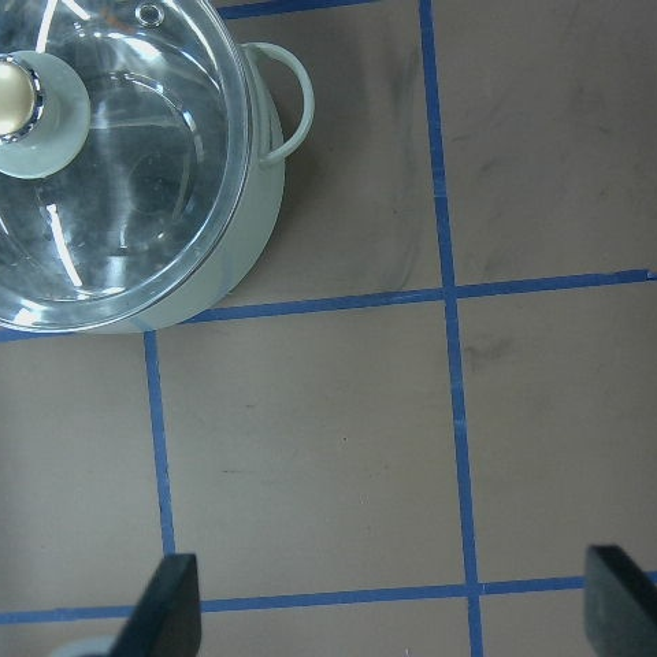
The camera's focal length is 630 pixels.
Is the lid at column 77, row 136 found on the right side of the jaws from the camera's view?
Options: No | Yes
No
